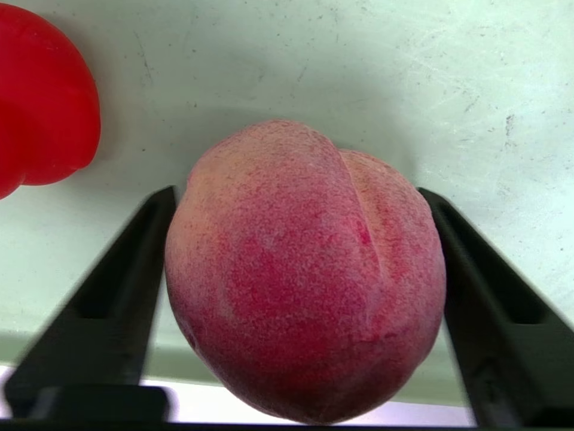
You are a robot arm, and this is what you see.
For my depth test, please say which of the surface at column 570, row 313 and the surface at column 353, row 356 is the farther object.
The surface at column 570, row 313
I want the one farther from the camera, the pink-red peach @ column 304, row 269 or the surface at column 187, row 350.
The surface at column 187, row 350
Give me the direct distance from the pink-red peach @ column 304, row 269 to the surface at column 500, row 289. Answer in millimeters.
Approx. 48 millimetres
From the camera's point of view, which is nearer: the surface at column 239, row 93 or the surface at column 348, row 324?
The surface at column 348, row 324
Work out how far the surface at column 420, row 268 is from the camera's viewpoint. Answer in millimeters.
Approx. 75 millimetres
From the camera, how far is the surface at column 500, row 289? Answer in millimeters.
Approx. 85 millimetres
Measure the surface at column 420, row 268 to the surface at column 187, row 350, straight line. Answer in millimeters.
Approx. 125 millimetres
How far apart, point to point, are the surface at column 570, row 313 and the surface at column 348, row 324? Answer in millimeters.
Approx. 140 millimetres
